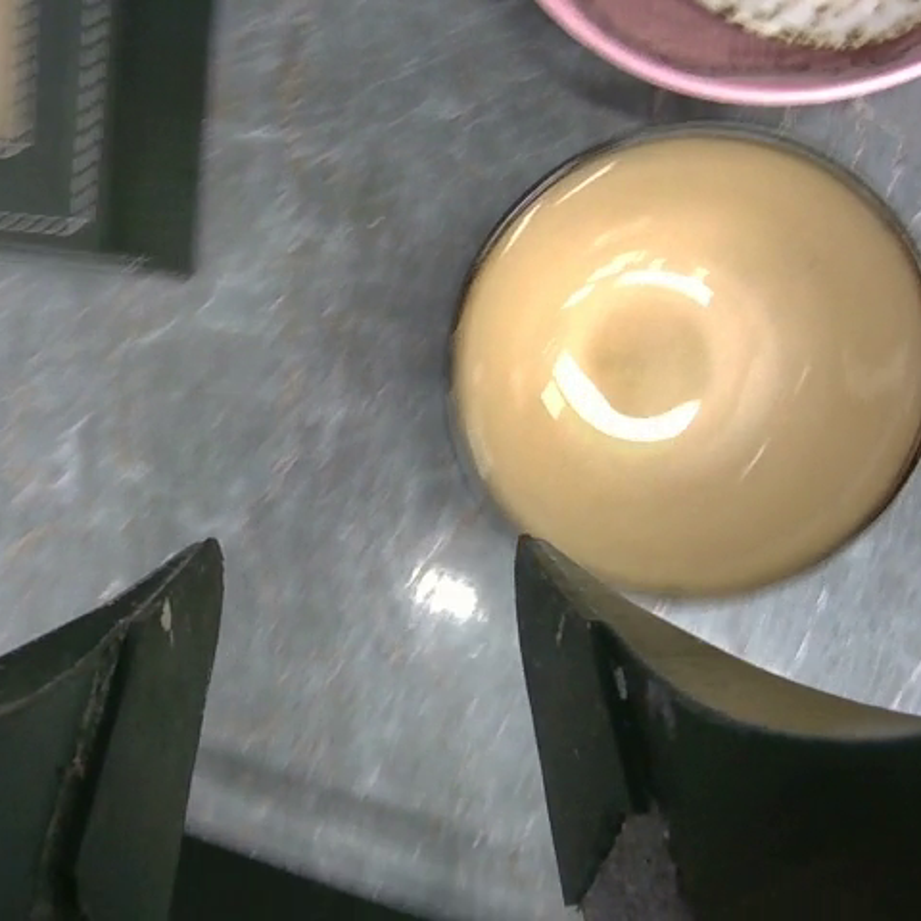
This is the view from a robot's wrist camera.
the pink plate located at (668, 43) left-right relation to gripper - right
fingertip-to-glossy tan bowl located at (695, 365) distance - 16 centimeters
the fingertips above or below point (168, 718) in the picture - above
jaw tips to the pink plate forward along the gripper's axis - 17 centimeters
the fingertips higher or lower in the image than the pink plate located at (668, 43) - lower
